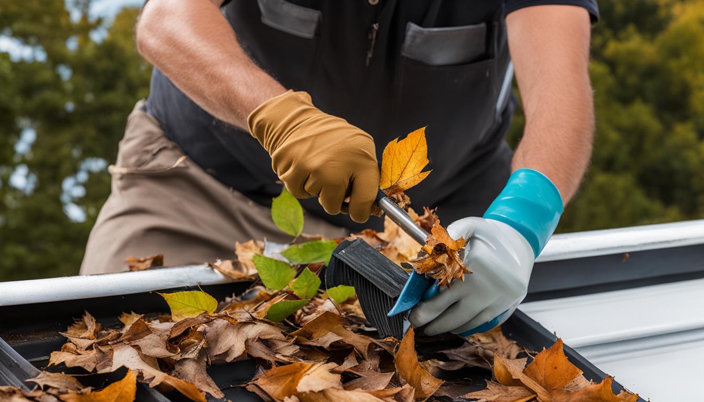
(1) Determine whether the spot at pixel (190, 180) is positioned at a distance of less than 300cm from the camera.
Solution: yes
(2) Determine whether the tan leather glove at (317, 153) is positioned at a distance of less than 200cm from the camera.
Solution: yes
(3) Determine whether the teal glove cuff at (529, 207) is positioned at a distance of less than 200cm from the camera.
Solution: yes
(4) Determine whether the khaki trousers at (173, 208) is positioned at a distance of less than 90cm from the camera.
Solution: no
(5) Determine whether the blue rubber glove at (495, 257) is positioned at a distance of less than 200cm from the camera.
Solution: yes
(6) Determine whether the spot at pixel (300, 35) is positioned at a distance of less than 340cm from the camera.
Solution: yes
